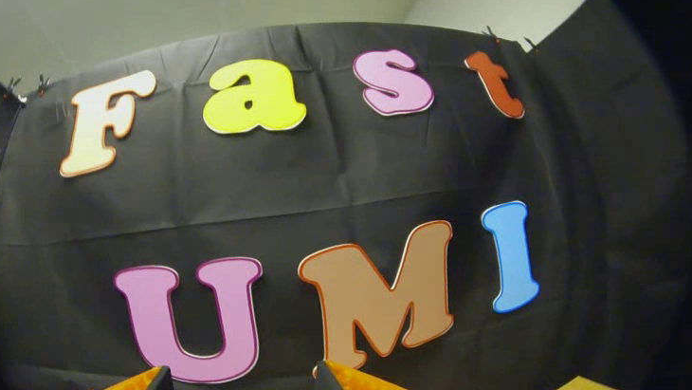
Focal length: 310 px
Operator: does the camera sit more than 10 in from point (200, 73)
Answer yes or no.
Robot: Yes
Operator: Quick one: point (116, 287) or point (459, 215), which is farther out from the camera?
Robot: point (459, 215)
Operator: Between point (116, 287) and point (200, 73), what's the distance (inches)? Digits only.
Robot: 24.0
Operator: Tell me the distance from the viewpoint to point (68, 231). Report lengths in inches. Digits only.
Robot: 17.2
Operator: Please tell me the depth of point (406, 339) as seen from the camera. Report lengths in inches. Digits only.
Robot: 21.3
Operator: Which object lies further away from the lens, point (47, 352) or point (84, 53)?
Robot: point (84, 53)
